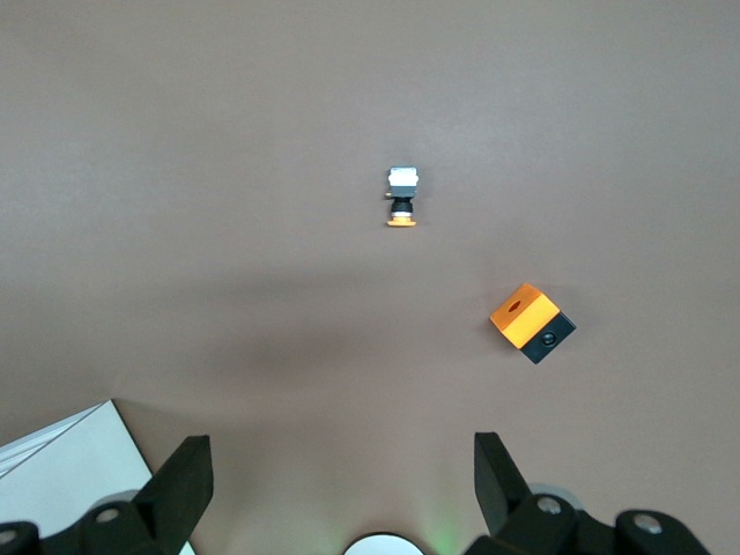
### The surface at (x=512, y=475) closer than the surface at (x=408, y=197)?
Yes

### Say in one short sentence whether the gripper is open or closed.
The gripper is open.

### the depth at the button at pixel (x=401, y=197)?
59.3 centimetres

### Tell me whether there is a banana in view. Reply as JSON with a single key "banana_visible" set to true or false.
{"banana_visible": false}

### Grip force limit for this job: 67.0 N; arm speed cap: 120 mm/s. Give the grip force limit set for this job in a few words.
67.0 N

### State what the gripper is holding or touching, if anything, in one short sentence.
The gripper isn't holding or touching anything.

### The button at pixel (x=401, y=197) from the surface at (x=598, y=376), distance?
38.9 centimetres

